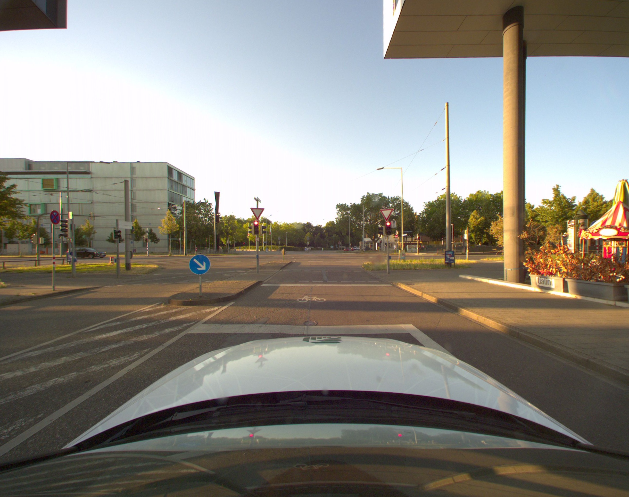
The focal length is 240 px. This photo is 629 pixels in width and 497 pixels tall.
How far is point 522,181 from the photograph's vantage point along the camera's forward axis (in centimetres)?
918

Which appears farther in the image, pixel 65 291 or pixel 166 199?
pixel 166 199

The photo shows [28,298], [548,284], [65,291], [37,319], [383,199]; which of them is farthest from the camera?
[383,199]

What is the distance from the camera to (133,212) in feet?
226

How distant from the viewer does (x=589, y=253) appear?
6131 mm

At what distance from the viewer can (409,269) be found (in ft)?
53.9

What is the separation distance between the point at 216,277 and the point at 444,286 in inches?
427

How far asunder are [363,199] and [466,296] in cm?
6169

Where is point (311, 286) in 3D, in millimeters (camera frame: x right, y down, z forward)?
(-311, 1582, 9608)

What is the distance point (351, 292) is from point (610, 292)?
6437 mm

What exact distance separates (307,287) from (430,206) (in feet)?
235

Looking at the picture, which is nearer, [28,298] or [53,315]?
[53,315]

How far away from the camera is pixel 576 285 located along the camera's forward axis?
6247mm

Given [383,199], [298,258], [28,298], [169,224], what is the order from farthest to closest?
[383,199], [169,224], [298,258], [28,298]

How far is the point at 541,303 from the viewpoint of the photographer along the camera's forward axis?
5.82 meters

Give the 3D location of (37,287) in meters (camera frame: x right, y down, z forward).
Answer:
(-12.55, 1.79, 10.49)

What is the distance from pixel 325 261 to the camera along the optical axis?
2553 centimetres

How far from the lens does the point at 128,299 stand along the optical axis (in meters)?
7.69

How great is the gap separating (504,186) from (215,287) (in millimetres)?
12028

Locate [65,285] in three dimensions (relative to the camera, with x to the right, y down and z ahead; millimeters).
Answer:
(-12280, 1849, 11387)

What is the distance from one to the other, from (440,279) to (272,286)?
7.39 meters

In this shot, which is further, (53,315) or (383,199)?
(383,199)

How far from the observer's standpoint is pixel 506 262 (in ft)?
31.0
